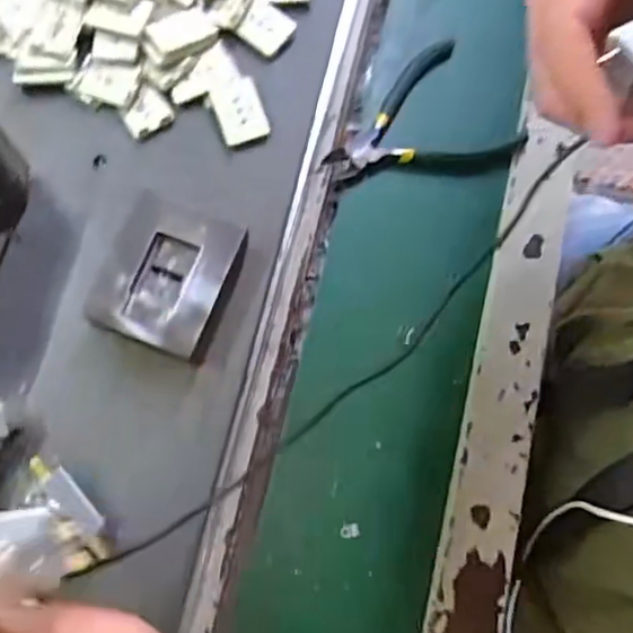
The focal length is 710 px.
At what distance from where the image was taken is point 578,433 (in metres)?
0.44

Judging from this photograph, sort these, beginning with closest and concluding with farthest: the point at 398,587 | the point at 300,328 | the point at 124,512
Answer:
the point at 124,512, the point at 398,587, the point at 300,328

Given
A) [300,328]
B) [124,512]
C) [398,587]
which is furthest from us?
[300,328]

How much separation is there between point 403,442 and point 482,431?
46mm

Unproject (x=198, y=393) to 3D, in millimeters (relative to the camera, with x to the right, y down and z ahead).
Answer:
(-66, 42, 385)

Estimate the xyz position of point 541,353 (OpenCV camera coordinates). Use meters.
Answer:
(0.131, 0.022, 0.439)

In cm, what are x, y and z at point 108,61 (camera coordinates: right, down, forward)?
(-12.7, -15.6, 41.5)

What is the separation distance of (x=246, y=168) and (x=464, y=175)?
0.14 meters

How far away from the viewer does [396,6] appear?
1.578 ft

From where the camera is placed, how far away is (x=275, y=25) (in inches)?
17.13

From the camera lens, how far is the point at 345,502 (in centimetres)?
41.0

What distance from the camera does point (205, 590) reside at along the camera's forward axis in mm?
389

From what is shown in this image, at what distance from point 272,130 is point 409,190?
0.325 feet

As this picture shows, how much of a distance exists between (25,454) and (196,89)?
0.23m

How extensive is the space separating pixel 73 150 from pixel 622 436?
0.36 m

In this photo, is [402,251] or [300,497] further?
[402,251]

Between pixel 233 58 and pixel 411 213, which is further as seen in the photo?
pixel 411 213

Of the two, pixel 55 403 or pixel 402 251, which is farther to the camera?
pixel 402 251

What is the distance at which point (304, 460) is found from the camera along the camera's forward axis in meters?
0.41

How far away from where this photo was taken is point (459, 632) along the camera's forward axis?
15.64 inches

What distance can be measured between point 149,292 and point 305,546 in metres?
0.17

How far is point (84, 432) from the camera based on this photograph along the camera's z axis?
378 mm

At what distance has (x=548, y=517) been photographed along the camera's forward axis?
442 millimetres
